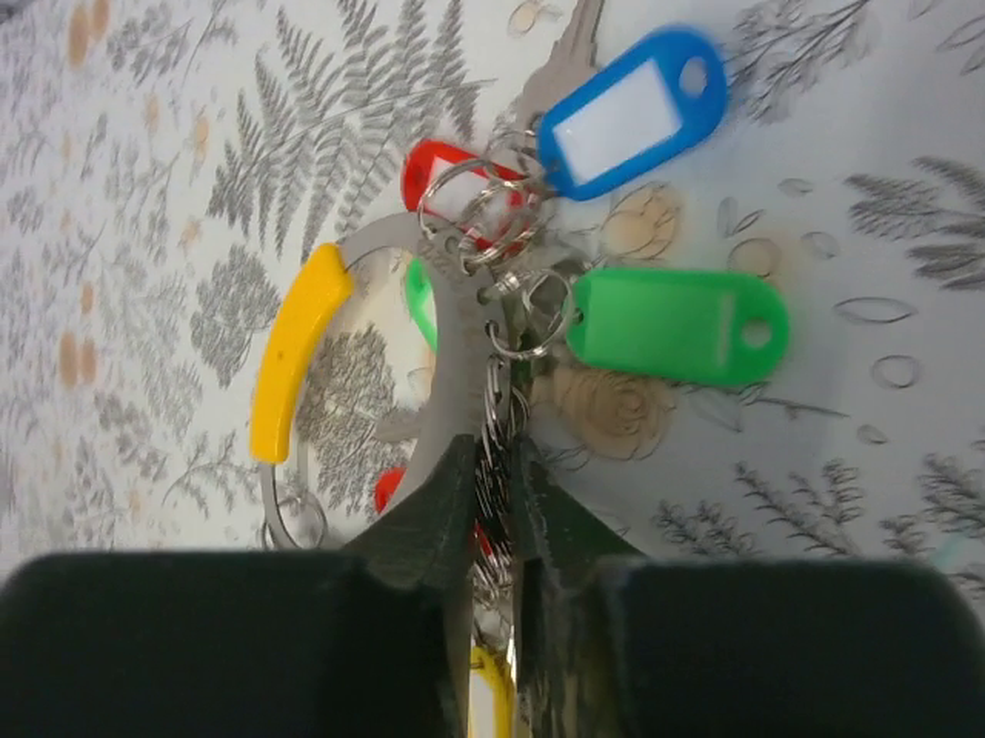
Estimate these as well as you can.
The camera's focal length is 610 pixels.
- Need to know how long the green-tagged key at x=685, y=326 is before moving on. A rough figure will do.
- roughly 4 centimeters
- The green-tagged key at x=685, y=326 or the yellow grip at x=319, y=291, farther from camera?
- the yellow grip
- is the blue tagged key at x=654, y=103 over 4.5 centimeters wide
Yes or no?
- no
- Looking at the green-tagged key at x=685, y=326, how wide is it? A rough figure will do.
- roughly 2 centimeters
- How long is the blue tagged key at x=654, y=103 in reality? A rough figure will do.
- roughly 4 centimeters
